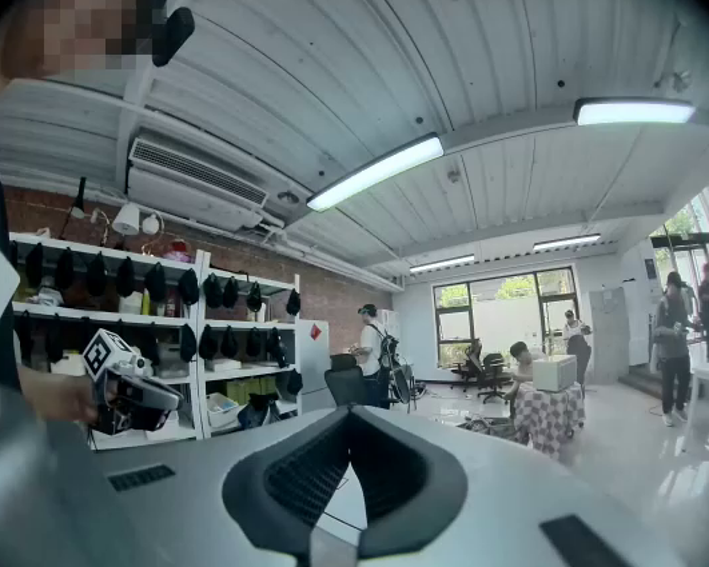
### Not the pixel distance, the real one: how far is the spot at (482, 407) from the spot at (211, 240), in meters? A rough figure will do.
about 4.9 m

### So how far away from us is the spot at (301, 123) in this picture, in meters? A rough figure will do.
about 1.5 m

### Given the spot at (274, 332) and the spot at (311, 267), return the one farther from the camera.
the spot at (311, 267)

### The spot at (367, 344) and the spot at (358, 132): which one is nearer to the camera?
the spot at (358, 132)

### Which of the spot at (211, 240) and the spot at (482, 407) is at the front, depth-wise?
the spot at (211, 240)

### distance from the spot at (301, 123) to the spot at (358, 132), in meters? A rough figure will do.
about 0.5 m

